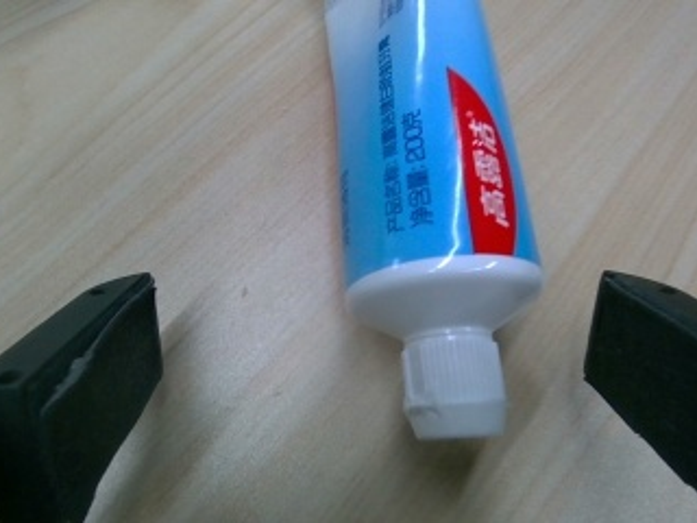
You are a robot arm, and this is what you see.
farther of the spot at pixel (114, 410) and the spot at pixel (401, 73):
the spot at pixel (401, 73)
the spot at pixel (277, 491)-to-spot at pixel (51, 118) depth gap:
26 millimeters
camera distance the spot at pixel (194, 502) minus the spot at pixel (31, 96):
-31 millimeters
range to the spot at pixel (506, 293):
82 millimeters
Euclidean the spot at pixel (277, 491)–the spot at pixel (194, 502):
17 millimeters
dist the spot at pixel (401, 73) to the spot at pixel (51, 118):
95 millimeters
